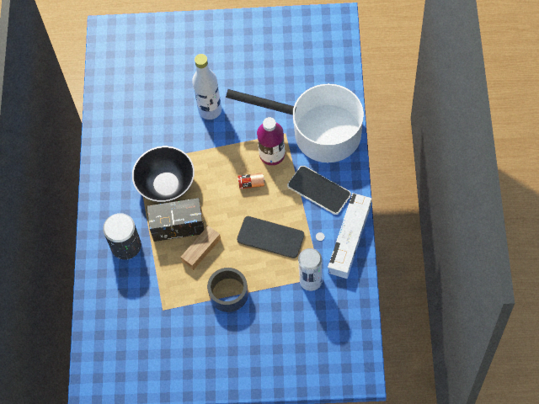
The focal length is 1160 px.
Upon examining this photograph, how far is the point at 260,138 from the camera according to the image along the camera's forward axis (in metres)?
2.763

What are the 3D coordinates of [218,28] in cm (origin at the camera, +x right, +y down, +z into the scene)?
(-13.3, -45.5, 304.3)

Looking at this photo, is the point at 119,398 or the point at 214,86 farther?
the point at 214,86

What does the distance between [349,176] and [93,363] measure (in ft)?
2.480

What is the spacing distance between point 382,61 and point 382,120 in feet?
0.724

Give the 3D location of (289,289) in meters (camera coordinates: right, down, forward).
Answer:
(0.046, 0.205, 2.712)

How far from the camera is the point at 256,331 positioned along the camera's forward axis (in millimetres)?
2671

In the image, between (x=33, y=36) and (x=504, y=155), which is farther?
(x=504, y=155)

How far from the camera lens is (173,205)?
8.989 feet

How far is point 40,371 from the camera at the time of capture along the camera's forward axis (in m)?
2.912

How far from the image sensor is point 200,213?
272.8cm

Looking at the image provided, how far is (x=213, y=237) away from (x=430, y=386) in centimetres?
88.6

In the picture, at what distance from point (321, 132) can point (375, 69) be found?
89.2cm

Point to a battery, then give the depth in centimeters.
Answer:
(251, 181), 280.6 centimeters

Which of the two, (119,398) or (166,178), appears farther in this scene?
(166,178)

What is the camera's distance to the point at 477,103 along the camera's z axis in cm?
225.6

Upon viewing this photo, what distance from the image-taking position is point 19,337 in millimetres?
2716

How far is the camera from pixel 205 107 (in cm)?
287.0
